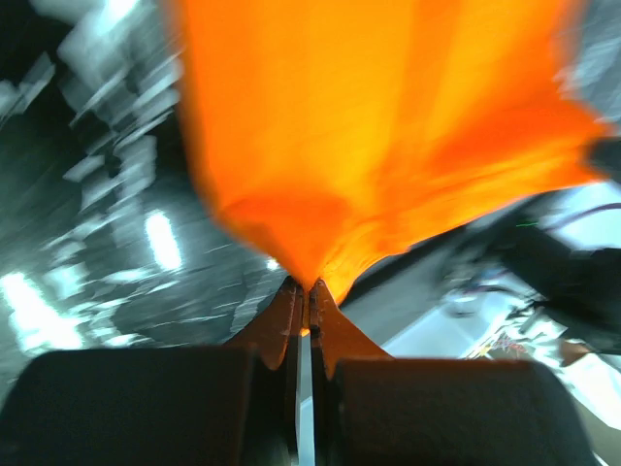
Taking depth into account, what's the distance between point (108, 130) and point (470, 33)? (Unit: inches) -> 5.8 inches
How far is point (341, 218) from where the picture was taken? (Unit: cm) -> 16.7 centimetres
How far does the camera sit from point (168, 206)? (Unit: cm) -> 13.7 centimetres
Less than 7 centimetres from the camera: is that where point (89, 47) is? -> No
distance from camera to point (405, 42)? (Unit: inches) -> 5.7 inches
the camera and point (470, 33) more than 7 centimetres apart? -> Yes
